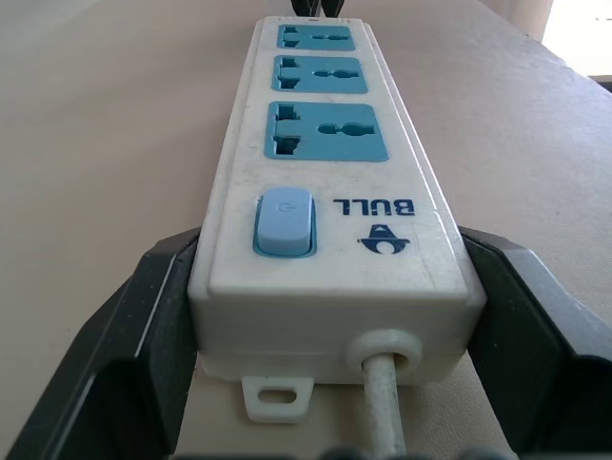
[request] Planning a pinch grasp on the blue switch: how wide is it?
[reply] about 1.1 cm
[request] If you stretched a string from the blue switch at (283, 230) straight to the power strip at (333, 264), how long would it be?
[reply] about 1.2 cm
